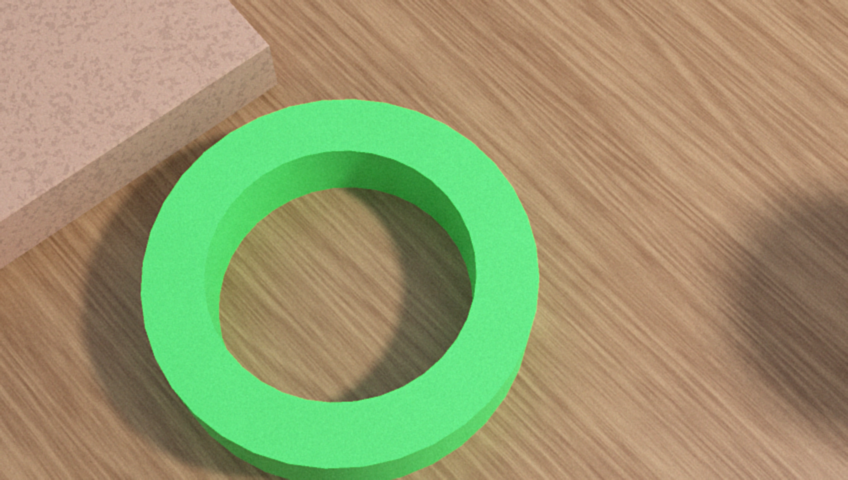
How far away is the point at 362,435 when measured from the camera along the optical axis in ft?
0.936

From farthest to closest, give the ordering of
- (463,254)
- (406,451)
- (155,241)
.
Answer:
(463,254) → (155,241) → (406,451)

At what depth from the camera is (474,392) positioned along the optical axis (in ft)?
0.952

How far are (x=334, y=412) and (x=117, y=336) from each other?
0.077 m

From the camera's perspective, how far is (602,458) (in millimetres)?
307

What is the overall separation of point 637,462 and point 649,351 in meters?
0.033

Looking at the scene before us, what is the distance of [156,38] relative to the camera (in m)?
0.336

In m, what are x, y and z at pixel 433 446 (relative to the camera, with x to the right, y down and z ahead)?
(0.002, 0.054, 0.287)

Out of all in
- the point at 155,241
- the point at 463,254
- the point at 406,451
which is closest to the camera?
the point at 406,451

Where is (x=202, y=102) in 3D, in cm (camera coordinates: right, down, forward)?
(-6.8, -4.2, 33.5)

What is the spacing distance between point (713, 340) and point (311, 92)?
14.9cm

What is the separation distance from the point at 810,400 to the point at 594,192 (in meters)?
0.089

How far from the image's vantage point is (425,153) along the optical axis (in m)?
0.319

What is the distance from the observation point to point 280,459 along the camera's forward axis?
0.927ft

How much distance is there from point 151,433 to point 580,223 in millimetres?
142

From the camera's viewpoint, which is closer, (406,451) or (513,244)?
(406,451)

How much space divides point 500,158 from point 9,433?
16.7 centimetres

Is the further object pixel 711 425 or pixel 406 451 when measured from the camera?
pixel 711 425

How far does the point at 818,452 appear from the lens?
0.308 meters

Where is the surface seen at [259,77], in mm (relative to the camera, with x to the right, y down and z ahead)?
(-52, -52, 346)

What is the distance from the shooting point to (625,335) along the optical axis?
32.2 cm

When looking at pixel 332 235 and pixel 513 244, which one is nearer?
pixel 513 244

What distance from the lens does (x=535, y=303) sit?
0.300m
